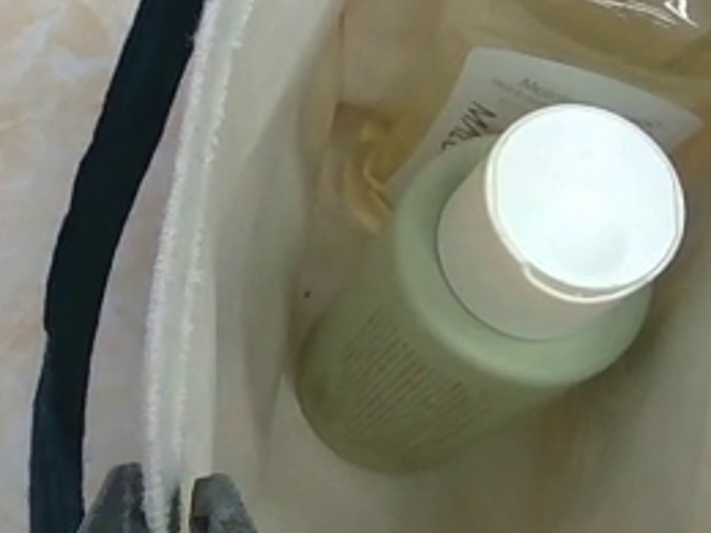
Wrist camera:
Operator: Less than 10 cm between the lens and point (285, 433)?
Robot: No.
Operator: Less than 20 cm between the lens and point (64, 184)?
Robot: No.
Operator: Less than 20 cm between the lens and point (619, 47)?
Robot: No.
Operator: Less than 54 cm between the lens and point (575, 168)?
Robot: Yes.
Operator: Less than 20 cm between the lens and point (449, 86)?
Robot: No.
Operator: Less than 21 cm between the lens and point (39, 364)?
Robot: No.
